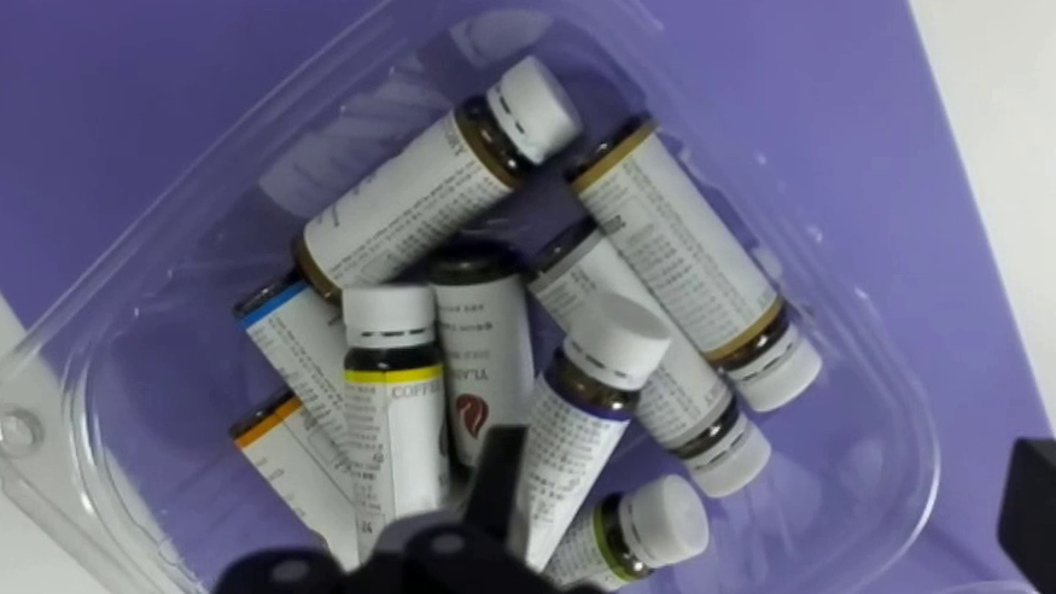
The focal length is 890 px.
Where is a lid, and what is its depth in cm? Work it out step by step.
Position in the image: (529, 98)
Endpoints: (504, 74), (562, 146)
Size in the image = √((562 − 504)² + (146 − 74)²) = 92 px
Real size ≈ 2.1 cm
Distance from the camera = focal length × real size / size in the image = 890 × 2.1 / 92 = 20.3 cm
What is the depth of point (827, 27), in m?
0.21
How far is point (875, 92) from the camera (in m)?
0.21
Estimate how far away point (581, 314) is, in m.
0.21
